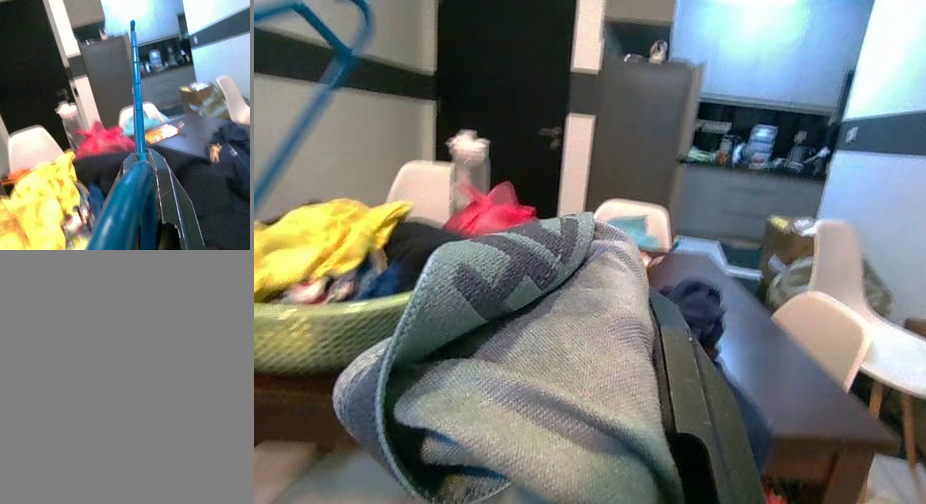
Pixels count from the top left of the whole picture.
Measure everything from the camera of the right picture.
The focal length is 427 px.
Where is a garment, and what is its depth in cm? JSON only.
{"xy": [518, 358], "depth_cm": 7.1}
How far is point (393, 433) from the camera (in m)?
0.067
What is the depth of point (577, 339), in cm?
7.6
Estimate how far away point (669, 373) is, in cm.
7.6
